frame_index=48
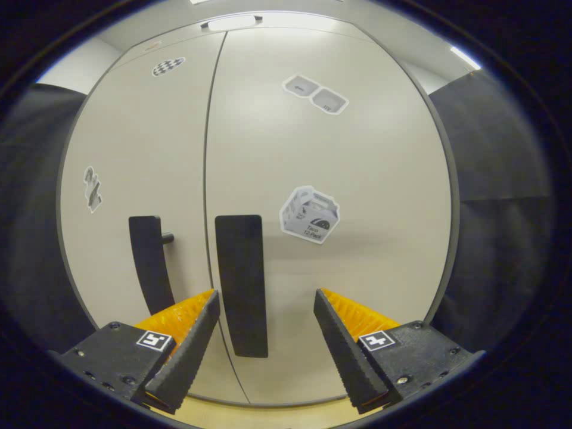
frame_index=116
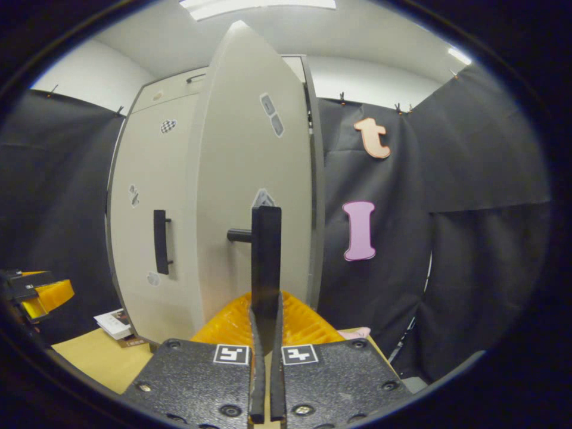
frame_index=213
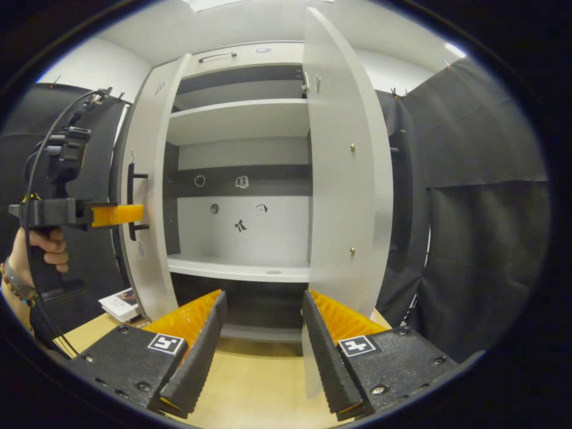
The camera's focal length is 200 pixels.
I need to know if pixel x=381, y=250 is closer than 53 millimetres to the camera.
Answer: No
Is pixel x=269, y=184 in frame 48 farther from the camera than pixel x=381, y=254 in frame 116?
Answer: No
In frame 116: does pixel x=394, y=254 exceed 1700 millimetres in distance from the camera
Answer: No
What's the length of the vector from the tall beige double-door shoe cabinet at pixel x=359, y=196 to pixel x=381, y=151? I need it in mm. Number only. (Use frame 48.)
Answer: 56
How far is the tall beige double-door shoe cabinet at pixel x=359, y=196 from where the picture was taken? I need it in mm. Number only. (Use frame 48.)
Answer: 153
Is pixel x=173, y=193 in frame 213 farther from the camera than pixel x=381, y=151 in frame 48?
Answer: Yes
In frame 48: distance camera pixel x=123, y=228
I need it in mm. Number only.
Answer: 135
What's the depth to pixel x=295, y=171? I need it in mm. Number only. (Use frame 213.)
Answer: 647
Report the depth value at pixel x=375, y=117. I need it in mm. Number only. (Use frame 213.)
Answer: 109
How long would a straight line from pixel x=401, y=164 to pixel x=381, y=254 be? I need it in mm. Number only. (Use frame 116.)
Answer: 473
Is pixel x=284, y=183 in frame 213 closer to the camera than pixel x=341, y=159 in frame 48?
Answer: No
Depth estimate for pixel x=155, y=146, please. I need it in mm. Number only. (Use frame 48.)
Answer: 136
